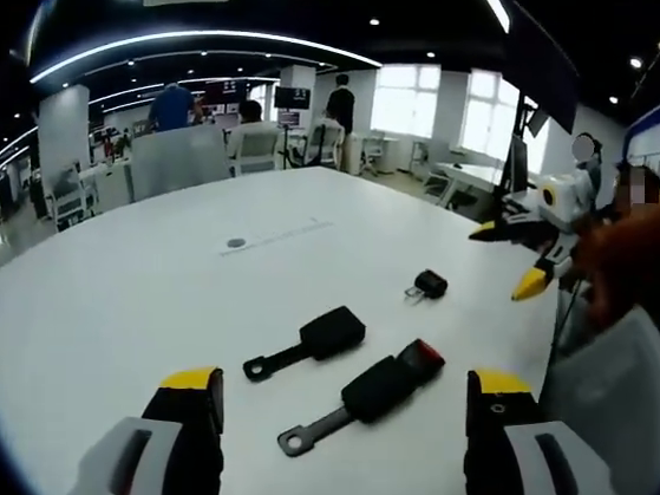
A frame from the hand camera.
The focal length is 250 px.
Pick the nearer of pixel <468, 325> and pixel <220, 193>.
In the depth comparison of pixel <468, 325> and pixel <220, 193>, the closer one is pixel <468, 325>.

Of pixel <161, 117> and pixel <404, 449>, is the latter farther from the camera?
No

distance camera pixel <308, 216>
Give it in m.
Pixel <308, 216> appears at a camera distance of 0.667 metres.

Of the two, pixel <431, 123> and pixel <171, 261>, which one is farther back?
Measured from the camera, the farther of pixel <431, 123> and pixel <171, 261> is pixel <431, 123>.

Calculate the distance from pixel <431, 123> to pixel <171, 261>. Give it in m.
Measured point to point, pixel <431, 123> and pixel <171, 261> are 4.939 metres apart.

